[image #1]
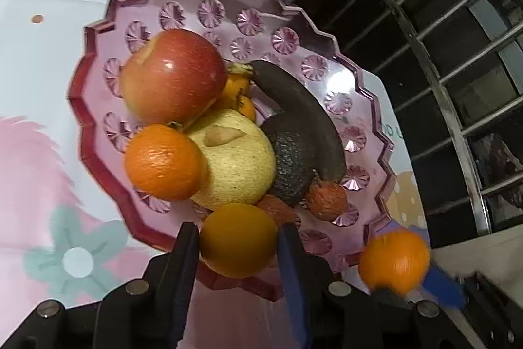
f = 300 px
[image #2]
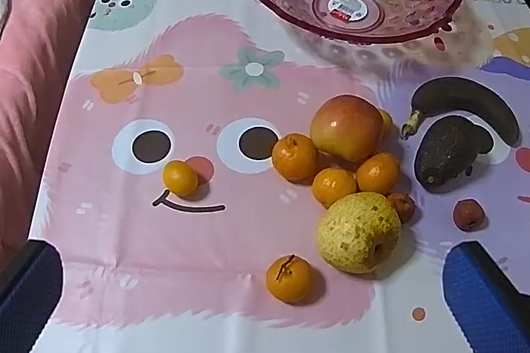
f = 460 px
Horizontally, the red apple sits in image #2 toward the right.
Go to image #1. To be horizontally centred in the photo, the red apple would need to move right.
